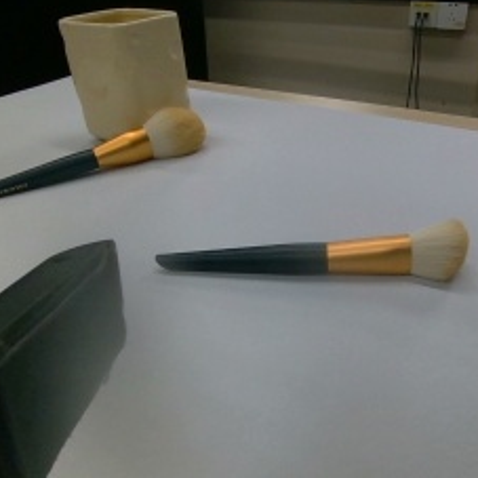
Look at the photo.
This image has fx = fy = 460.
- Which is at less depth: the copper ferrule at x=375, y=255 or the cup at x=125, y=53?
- the copper ferrule
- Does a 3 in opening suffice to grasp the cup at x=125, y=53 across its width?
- nope
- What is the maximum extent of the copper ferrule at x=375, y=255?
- 1.8 in
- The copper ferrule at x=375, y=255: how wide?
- 0.7 in
